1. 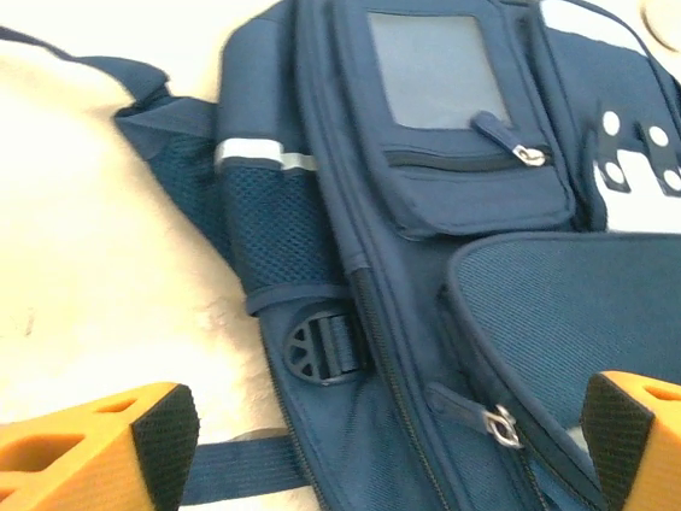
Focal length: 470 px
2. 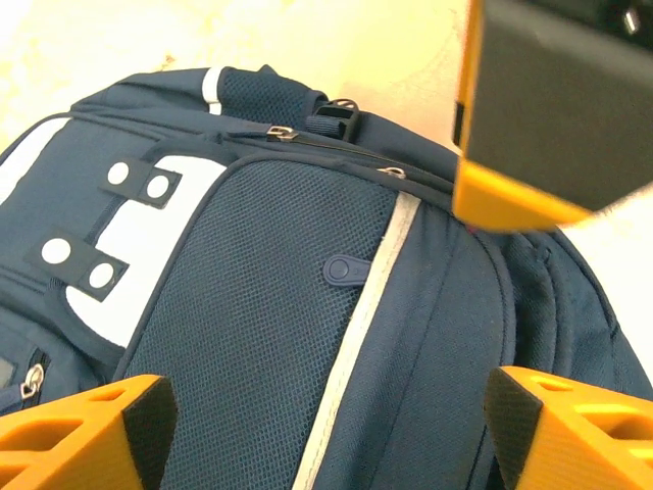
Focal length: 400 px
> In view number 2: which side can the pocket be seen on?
left
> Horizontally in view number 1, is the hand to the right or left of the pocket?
left
